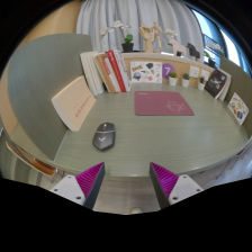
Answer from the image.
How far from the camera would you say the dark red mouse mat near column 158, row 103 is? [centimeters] 41.6 cm
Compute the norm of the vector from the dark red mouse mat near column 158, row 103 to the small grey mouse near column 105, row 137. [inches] 11.0 in
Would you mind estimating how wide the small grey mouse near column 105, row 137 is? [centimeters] 6.4 cm
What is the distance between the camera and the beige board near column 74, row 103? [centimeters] 33.6 cm
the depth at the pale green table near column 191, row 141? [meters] 0.261 m
